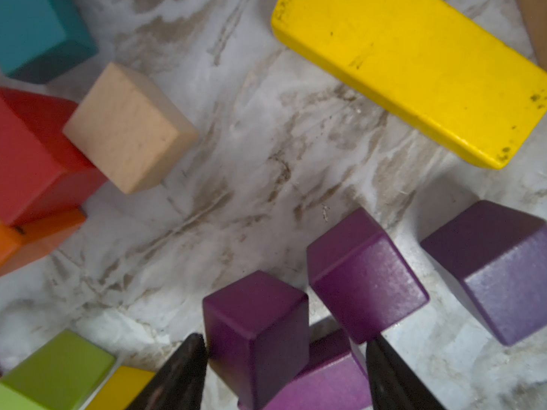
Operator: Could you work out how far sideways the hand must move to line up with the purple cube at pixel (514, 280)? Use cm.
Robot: 7.1 centimetres to the right
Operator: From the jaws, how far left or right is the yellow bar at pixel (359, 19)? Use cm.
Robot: 2.2 centimetres to the right
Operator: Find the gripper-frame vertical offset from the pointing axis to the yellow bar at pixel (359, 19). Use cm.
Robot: 10.0 centimetres up
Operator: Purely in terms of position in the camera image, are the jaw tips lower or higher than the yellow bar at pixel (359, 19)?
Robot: lower
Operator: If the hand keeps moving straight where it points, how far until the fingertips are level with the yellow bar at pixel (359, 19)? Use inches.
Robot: 1.2 inches
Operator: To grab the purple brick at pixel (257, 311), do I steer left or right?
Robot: left
